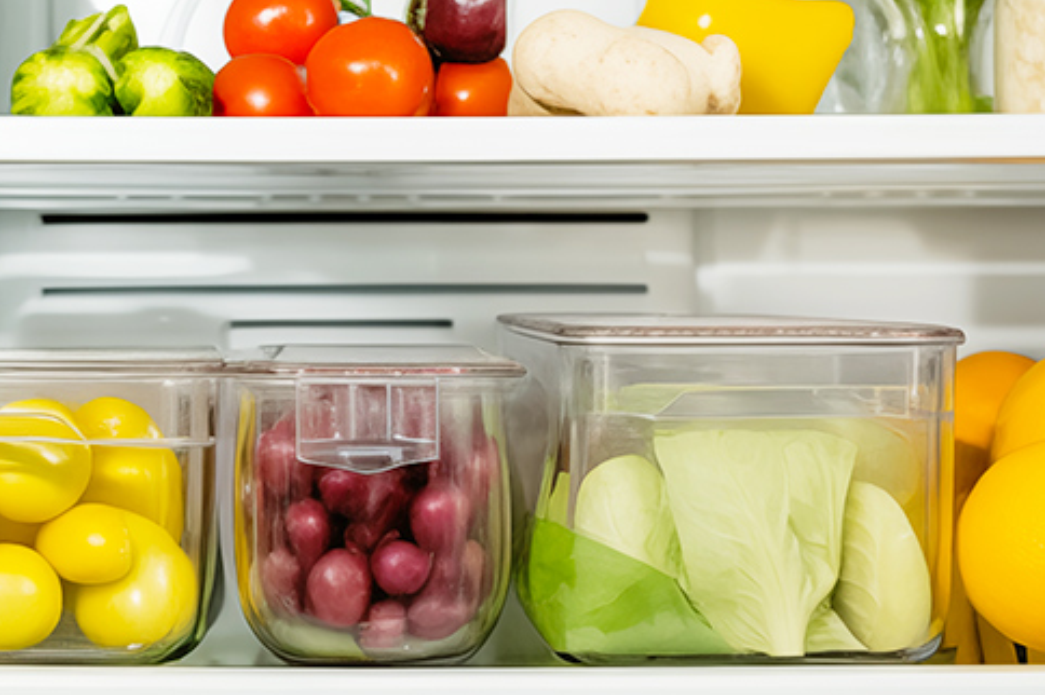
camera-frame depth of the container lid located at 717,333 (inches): 23
